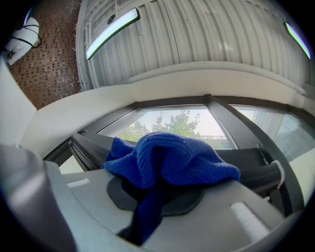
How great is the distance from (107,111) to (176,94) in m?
0.800

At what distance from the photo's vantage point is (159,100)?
3.105ft

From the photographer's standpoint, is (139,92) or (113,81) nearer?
(139,92)

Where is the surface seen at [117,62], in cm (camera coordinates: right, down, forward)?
(-78.2, -121.3, 110.3)

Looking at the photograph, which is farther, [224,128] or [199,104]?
[199,104]

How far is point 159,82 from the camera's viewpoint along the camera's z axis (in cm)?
84.4

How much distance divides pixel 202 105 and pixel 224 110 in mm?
475

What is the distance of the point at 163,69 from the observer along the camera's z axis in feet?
2.697

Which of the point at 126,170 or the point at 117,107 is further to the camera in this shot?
the point at 117,107

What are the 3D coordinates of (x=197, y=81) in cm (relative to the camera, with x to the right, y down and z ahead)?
(44.7, -46.7, 69.0)

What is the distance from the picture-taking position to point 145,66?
1.016 meters

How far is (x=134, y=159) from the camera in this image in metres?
0.066

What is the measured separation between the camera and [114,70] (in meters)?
1.197

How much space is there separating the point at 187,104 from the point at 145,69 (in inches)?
34.85

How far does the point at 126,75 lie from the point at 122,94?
644mm

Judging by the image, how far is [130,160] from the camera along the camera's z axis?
6.6 cm

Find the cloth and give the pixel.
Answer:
(169,157)

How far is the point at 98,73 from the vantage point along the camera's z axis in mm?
1333
